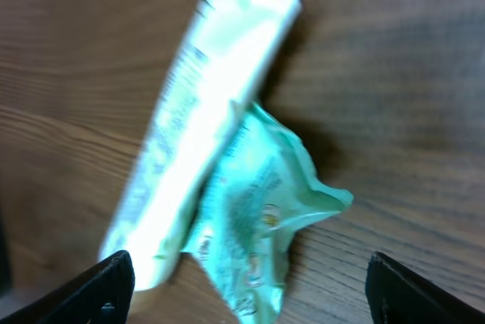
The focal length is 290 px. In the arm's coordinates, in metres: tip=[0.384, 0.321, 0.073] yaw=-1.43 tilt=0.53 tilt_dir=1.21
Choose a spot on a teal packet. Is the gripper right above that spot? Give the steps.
Teal packet: at (266, 198)
Going straight down, the gripper lands at: (283, 231)
Gap right in the picture ≈ -0.009 m
Gap up in the picture ≈ 0.012 m
Picture right, in the arm's axes = (cos(yaw), sin(yaw)) = (cos(-1.43), sin(-1.43)) = (0.140, -0.990)
Picture up, in the arm's axes = (-sin(yaw), cos(yaw)) = (0.990, 0.140)
Move = gap right * picture right + gap up * picture up = -0.009 * (0.140, -0.990) + 0.012 * (0.990, 0.140) = (0.011, 0.011) m
Target = tip + move = (0.384, 0.321) + (0.011, 0.011) = (0.395, 0.332) m
Length of the move = sqrt(0.011^2 + 0.011^2) = 0.016 m
Lined up (within 0.02 m)? 0.016 < 0.02, so yes
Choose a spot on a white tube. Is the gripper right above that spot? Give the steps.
White tube: at (238, 30)
Going straight down, the gripper lands at: (283, 231)
Gap right in the picture ≈ -0.025 m
Gap up in the picture ≈ 0.083 m
Picture right, in the arm's axes = (cos(yaw), sin(yaw)) = (cos(-1.43), sin(-1.43)) = (0.140, -0.990)
Picture up, in the arm's axes = (-sin(yaw), cos(yaw)) = (0.990, 0.140)
Move = gap right * picture right + gap up * picture up = -0.025 * (0.140, -0.990) + 0.083 * (0.990, 0.140) = (0.079, 0.036) m
Target = tip + move = (0.384, 0.321) + (0.079, 0.036) = (0.463, 0.357) m
Length of the move = sqrt(0.079^2 + 0.036^2) = 0.087 m
Lined up (within 0.02 m)? 0.087 >= 0.02, so no
